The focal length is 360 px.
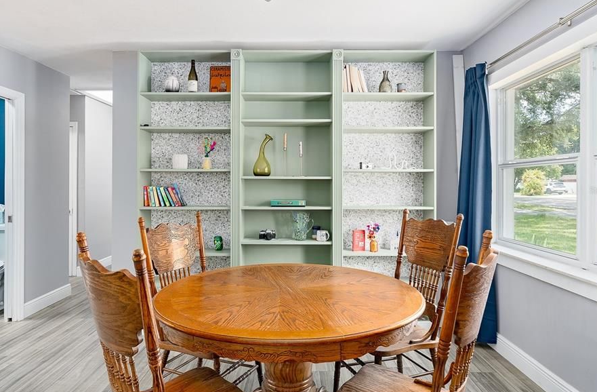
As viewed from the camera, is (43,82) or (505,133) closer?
(505,133)

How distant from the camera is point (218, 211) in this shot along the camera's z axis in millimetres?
3582

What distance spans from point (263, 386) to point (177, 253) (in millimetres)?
947

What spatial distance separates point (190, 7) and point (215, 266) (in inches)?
89.8

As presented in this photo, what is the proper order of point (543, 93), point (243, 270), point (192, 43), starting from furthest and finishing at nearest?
point (192, 43)
point (543, 93)
point (243, 270)

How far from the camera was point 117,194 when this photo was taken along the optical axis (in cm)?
346

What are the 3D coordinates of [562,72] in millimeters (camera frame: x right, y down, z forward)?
(1750, -825, 2500)

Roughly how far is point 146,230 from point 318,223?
176 cm

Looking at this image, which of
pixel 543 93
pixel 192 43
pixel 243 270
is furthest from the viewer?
pixel 192 43

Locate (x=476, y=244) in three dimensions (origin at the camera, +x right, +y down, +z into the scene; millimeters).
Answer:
(1404, 383, 2973)

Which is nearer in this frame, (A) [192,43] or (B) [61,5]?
(B) [61,5]

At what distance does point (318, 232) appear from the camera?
339cm

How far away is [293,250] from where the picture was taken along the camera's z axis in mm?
3576

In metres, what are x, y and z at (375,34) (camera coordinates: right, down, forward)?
(0.65, -1.39, 3.15)

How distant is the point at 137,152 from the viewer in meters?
3.29

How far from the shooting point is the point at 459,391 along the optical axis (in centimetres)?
121

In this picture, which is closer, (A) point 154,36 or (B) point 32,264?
(A) point 154,36

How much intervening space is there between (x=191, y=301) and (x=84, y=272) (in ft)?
1.63

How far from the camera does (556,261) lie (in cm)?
249

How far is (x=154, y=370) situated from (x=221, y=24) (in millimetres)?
2636

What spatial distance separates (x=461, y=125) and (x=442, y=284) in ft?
6.39

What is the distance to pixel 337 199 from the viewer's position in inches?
130

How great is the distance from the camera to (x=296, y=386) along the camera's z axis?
65.5 inches
